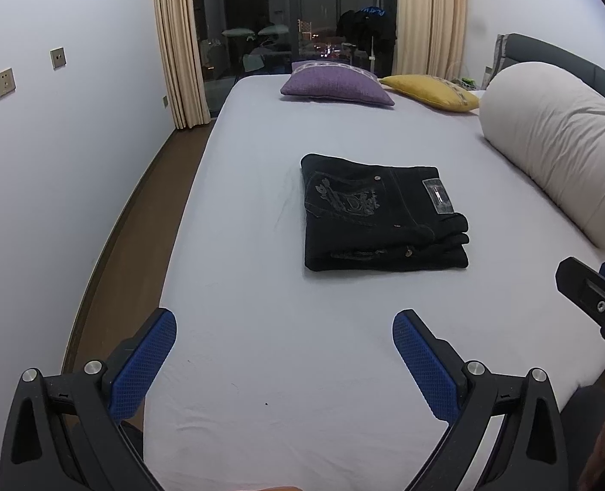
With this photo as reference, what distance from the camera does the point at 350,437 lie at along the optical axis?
20.2cm

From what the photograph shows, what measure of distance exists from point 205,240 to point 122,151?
4.862ft

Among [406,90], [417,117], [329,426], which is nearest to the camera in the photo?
[329,426]

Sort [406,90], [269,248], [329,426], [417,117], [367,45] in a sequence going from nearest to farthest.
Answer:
[329,426] → [269,248] → [417,117] → [406,90] → [367,45]

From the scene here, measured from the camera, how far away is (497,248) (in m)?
0.40

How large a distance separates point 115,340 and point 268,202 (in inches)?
38.10

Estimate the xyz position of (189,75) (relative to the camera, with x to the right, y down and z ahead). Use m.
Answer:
(-0.993, -1.532, 1.875)

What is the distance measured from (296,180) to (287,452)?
0.45 meters

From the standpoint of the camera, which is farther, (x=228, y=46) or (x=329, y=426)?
(x=228, y=46)

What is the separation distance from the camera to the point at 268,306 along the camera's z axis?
305 millimetres

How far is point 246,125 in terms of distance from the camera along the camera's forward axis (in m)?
0.73

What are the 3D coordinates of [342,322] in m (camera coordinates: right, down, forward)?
(0.047, 0.088, 0.293)

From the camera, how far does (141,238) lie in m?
1.28

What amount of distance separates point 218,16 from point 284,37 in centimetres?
81.5

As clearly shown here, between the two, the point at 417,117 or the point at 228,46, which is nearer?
the point at 417,117

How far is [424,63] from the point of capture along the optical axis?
2123mm

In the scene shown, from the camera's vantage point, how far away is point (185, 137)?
2.19 m

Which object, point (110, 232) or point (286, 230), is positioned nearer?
point (286, 230)

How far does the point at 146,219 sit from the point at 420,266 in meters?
1.52

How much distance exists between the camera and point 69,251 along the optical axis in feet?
2.82

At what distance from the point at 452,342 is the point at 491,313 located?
9.1 cm

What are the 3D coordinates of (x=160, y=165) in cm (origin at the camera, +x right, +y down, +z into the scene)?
(-112.1, -63.0, 183.0)

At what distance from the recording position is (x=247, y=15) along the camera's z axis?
2.14 meters
